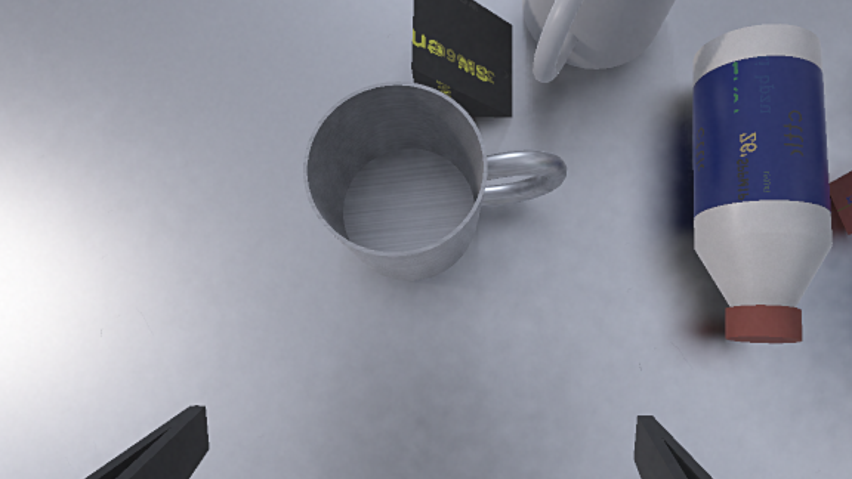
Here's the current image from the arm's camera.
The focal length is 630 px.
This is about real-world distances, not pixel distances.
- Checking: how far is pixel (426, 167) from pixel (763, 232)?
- 6.0 inches
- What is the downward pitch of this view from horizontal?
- 76°
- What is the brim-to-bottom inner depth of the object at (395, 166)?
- 2.4 inches
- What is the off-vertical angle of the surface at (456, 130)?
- 2°
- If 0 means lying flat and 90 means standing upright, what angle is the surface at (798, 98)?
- 11°
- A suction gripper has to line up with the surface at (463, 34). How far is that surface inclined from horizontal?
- 46°
